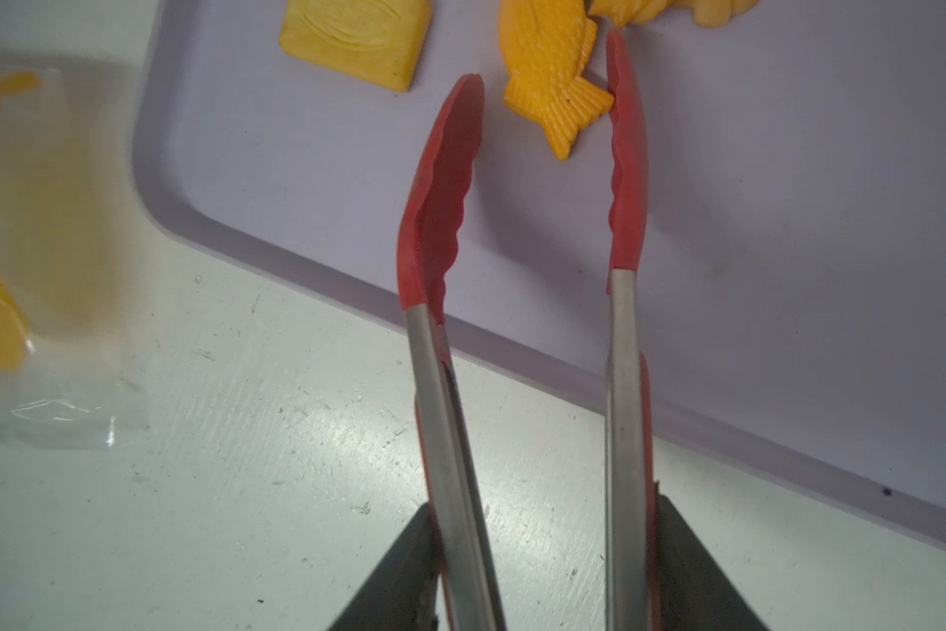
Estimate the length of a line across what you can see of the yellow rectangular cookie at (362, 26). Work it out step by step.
Real size ≈ 5.6 cm
Opposite edges: (287, 2), (422, 46)
Size in the image = √((422 - 287)² + (46 - 2)²) = 142 px
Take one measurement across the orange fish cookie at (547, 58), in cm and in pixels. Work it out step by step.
Real size ≈ 3.1 cm
Opposite edges: (506, 68), (592, 49)
Size in the image = √((592 - 506)² + (68 - 49)²) = 88 px
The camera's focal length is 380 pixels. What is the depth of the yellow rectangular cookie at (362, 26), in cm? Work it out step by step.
Distance = focal length × real size / size in the image = 380 × 5.6 / 142 = 15.0 cm
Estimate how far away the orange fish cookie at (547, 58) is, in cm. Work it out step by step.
Distance = focal length × real size / size in the image = 380 × 3.1 / 88 = 13.4 cm
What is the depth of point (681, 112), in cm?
14.7
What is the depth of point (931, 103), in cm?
13.7
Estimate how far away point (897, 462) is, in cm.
14.4
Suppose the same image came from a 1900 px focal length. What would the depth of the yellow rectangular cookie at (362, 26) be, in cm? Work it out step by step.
Distance = focal length × real size / size in the image = 1900 × 5.6 / 142 = 74.9 cm
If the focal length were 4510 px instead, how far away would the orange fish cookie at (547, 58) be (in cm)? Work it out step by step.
Distance = focal length × real size / size in the image = 4510 × 3.1 / 88 = 158.9 cm
